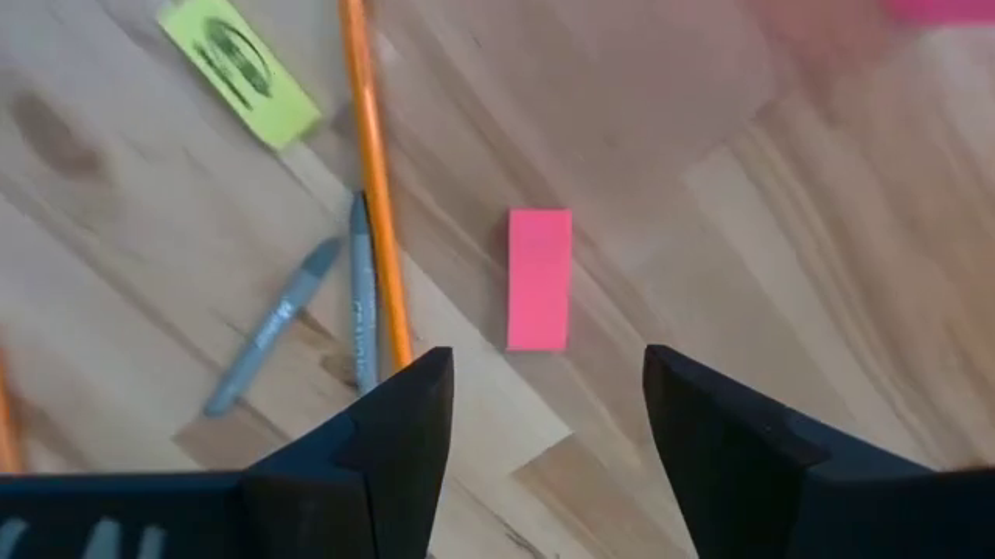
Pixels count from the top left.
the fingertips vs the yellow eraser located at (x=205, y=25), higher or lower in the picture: Lower
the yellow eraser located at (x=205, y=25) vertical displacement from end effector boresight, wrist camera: Up: 76 mm
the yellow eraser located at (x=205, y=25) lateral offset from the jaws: Left: 104 mm
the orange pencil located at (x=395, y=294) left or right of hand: Left
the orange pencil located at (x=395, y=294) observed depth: 179 mm
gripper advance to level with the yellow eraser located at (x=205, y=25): 77 mm
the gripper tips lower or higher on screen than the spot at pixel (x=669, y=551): Higher
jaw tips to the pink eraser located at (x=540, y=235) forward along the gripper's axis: 72 mm
